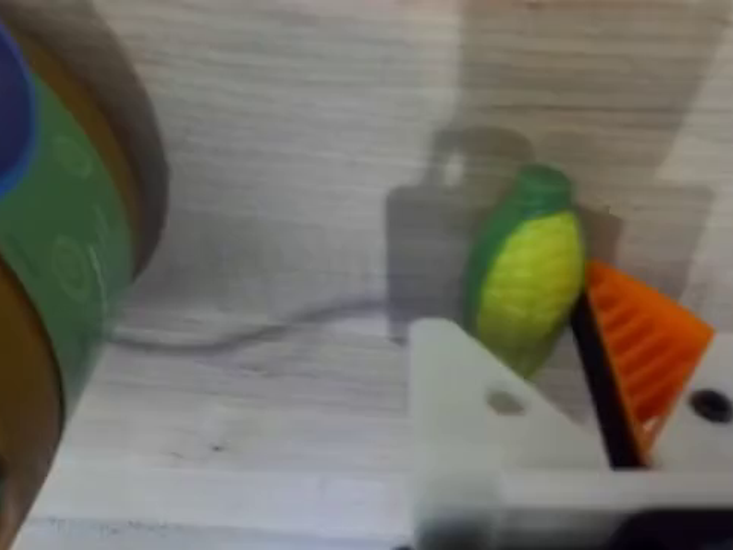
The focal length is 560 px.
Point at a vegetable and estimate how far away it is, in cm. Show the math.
Pixel: (529, 283)
Opposite edges: (476, 241), (580, 293)
Size in pixels = √((580 − 476)² + (293 − 241)²) = 116 px
Physical size ≈ 3.8 cm
Depth = focal length × physical size ÷ size in pixels = 560 × 3.8 ÷ 116 = 18.3 cm
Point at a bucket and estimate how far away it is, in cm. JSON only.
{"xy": [17, 291], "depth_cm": 10.6}
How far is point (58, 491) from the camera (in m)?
0.250
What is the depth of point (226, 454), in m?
0.240
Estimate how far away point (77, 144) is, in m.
0.138
